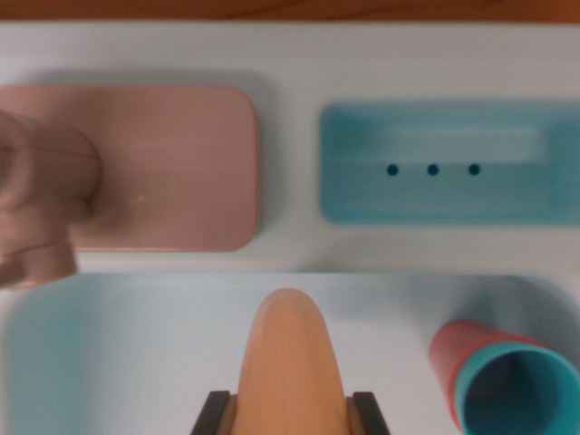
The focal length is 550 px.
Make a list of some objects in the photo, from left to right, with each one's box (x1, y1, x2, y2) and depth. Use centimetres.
pink faucet: [0, 111, 100, 288]; 13.6 cm
red cup: [430, 321, 545, 430]; 21.2 cm
teal cup: [453, 341, 580, 435]; 22.7 cm

